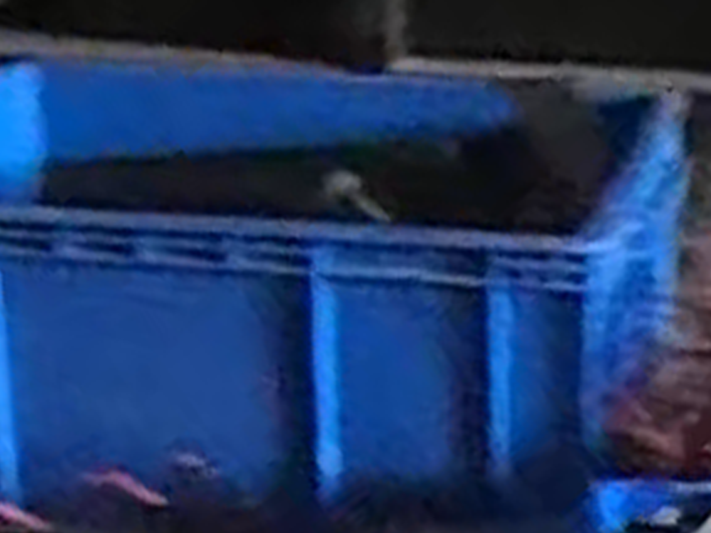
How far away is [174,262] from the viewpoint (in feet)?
3.249

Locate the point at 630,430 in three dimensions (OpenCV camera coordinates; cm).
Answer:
(14.4, 8.6, 95.0)

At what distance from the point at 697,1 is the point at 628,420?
0.493m

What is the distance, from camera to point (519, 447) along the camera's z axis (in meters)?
0.906

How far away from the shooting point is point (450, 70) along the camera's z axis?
4.060 feet

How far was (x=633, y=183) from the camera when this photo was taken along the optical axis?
3.238 feet

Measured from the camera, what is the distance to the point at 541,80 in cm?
121.2

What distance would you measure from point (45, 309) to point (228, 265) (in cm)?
12.8

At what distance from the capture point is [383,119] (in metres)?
1.254

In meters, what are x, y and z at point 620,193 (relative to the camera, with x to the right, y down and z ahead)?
(0.144, -0.039, 0.983)

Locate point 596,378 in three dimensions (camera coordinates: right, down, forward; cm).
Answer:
(12.2, 5.7, 92.6)

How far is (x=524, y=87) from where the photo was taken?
1.216m

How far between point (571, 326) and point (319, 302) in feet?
0.414

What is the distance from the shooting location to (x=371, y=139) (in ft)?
3.962

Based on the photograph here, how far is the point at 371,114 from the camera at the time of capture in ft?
4.112
